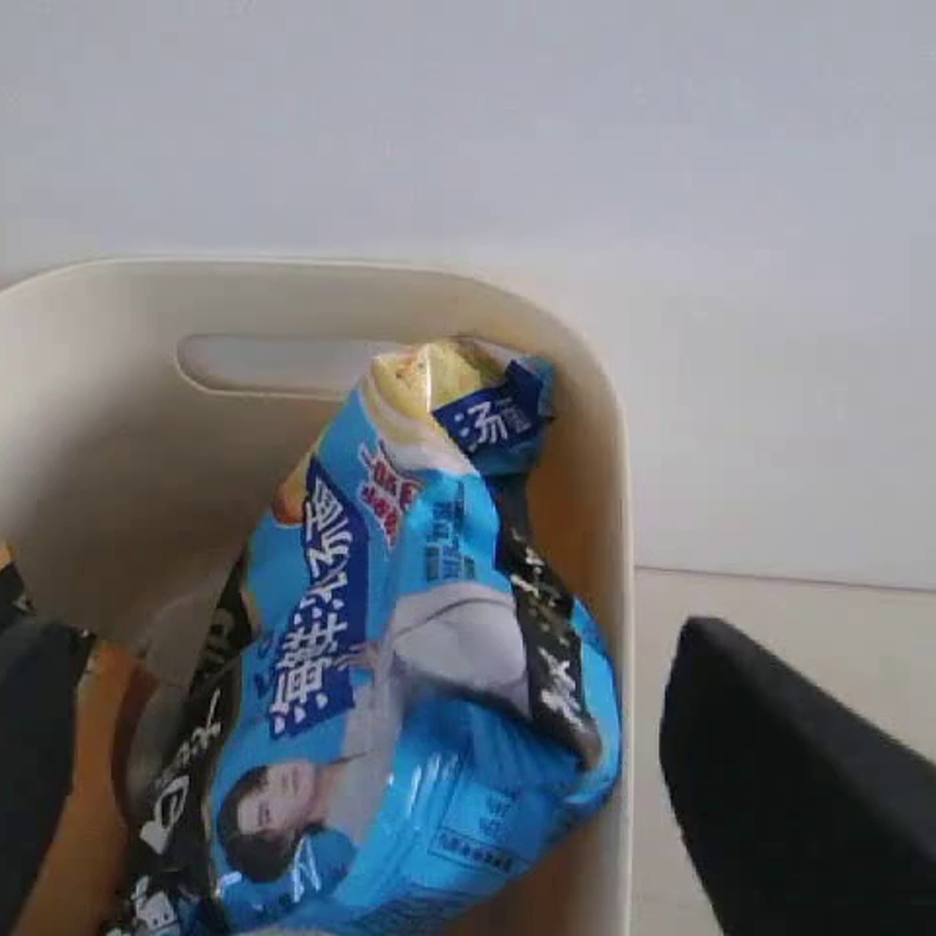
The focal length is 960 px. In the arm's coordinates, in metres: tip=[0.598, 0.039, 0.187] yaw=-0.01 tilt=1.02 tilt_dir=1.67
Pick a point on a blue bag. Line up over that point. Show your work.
Blue bag: at (400, 741)
Spot straight below the gripper: (416, 788)
Offset right in the image ~ -0.003 m
Offset up in the image ~ 0.008 m
Image right, in the arm's axes = (cos(yaw), sin(yaw)) = (cos(-0.01), sin(-0.01)) = (1.000, -0.010)
Image up, in the arm's axes = (-sin(yaw), cos(yaw)) = (0.010, 1.000)
Move = offset right * image right + offset up * image up = -0.003 * (1.000, -0.010) + 0.008 * (0.010, 1.000) = (-0.003, 0.008) m
Target = tip + move = (0.598, 0.039) + (-0.003, 0.008) = (0.595, 0.047) m
Distance to move = sqrt((-0.003)**2 + 0.008**2) = 0.009 m
Lined up before the move (within 0.02 m)? 0.009 < 0.02, so yes
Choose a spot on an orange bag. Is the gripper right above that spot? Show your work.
Orange bag: at (104, 782)
Spot straight below the gripper: (416, 788)
Offset right in the image ~ -0.084 m
Offset up in the image ~ 0.026 m
Image right, in the arm's axes = (cos(yaw), sin(yaw)) = (cos(-0.01), sin(-0.01)) = (1.000, -0.010)
Image up, in the arm's axes = (-sin(yaw), cos(yaw)) = (0.010, 1.000)
Move = offset right * image right + offset up * image up = -0.084 * (1.000, -0.010) + 0.026 * (0.010, 1.000) = (-0.084, 0.027) m
Target = tip + move = (0.598, 0.039) + (-0.084, 0.027) = (0.514, 0.066) m
Distance to move = sqrt((-0.084)**2 + 0.027**2) = 0.088 m
Lined up (within 0.02 m)? 0.088 >= 0.02, so no
